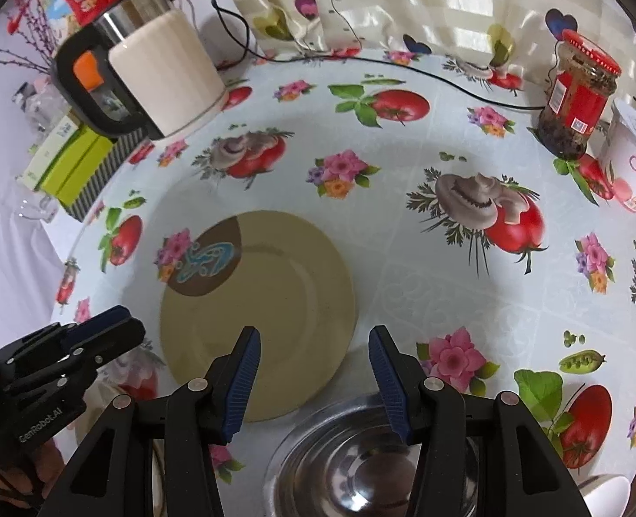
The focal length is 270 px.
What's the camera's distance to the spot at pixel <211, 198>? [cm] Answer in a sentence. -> Looking through the camera, the spot at pixel <211, 198> is about 24.5 cm away.
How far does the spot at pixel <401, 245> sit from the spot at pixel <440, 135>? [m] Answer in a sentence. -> From the spot at pixel <440, 135> to the spot at pixel <401, 245> it is 0.127 m.
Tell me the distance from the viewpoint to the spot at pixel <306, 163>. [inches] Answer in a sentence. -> In this image, the depth of the spot at pixel <306, 163> is roughly 9.2 in.
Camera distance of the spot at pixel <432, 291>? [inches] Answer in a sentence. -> The z-distance from the camera to the spot at pixel <432, 291> is 6.4 in.
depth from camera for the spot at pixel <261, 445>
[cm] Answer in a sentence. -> The depth of the spot at pixel <261, 445> is 14.6 cm.
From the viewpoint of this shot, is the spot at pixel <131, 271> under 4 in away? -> No.
